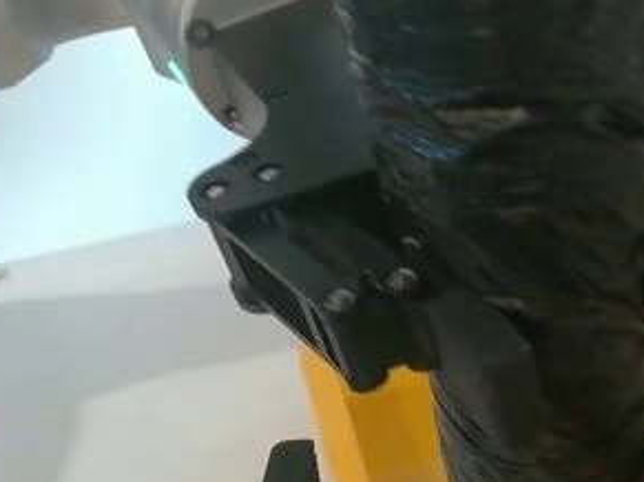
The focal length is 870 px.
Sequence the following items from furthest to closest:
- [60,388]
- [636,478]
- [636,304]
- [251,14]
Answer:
1. [60,388]
2. [251,14]
3. [636,478]
4. [636,304]

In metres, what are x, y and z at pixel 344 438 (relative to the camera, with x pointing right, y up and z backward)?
(0.010, -0.090, -0.393)

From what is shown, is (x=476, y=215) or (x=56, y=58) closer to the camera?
(x=476, y=215)

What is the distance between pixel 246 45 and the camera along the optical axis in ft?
0.753

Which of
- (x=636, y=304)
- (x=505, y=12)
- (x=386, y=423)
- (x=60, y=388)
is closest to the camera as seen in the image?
(x=505, y=12)

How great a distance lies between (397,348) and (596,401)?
0.108 feet

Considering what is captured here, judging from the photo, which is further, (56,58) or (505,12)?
(56,58)

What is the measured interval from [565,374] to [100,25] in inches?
11.31

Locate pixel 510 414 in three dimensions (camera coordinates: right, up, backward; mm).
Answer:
(27, -25, -121)

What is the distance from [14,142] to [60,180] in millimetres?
59

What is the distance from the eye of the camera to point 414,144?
0.122 meters

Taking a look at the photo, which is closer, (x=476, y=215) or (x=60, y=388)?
(x=476, y=215)

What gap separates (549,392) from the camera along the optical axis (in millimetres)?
130

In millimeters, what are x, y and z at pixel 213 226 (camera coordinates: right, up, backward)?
(-19, 2, -166)

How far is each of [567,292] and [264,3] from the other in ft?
0.481

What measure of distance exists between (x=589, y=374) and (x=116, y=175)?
92.0 centimetres

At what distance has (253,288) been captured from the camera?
6.51 inches

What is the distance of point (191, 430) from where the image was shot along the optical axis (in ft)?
1.722

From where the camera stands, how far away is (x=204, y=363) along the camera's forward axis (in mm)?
577

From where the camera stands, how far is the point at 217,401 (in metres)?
0.542

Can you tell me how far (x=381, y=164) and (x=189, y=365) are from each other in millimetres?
462

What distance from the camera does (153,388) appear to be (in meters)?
0.565

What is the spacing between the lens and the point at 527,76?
10.9cm
